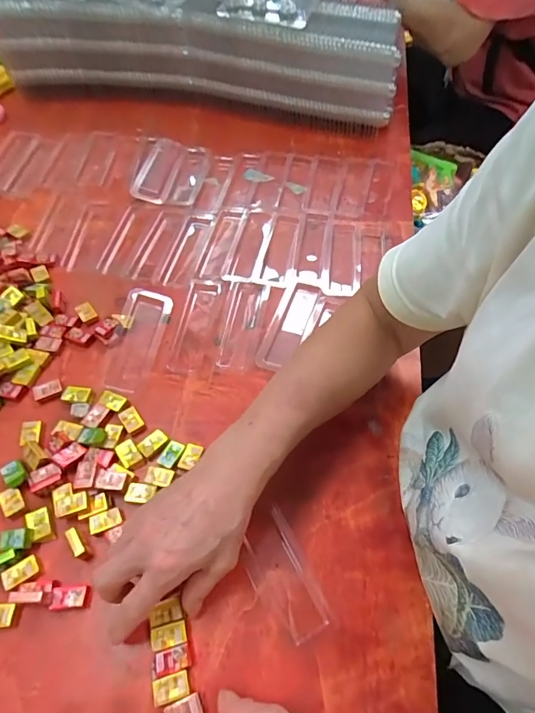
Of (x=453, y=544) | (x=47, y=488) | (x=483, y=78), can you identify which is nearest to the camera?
(x=453, y=544)

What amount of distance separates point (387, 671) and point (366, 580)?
0.217ft

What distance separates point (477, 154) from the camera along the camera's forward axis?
0.879m

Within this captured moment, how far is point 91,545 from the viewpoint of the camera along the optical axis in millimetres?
369

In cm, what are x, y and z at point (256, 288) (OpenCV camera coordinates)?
(-0.9, -7.8, 52.6)

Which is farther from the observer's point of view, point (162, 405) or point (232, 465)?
point (162, 405)

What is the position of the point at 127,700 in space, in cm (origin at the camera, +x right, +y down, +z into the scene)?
(-10.2, 25.5, 30.2)

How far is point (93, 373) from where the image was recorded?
0.476m

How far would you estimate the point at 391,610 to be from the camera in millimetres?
314

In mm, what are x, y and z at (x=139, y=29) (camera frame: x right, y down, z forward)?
(-182, -483, 726)

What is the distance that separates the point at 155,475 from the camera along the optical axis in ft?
1.300

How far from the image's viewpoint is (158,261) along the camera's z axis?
56.3 centimetres

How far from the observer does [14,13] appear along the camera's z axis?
2.342 feet

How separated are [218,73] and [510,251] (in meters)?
0.649

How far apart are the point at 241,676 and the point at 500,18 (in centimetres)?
103.1

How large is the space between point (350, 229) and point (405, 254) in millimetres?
270

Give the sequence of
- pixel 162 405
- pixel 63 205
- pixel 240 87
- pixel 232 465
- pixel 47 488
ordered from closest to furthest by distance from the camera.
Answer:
pixel 232 465 → pixel 47 488 → pixel 162 405 → pixel 63 205 → pixel 240 87

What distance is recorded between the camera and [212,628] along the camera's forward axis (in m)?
0.323

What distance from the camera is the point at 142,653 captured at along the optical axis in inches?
12.51

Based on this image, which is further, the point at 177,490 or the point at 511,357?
the point at 177,490

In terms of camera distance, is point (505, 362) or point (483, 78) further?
point (483, 78)

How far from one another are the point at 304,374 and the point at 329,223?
1.012 feet

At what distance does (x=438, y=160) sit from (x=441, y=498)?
30.60 inches
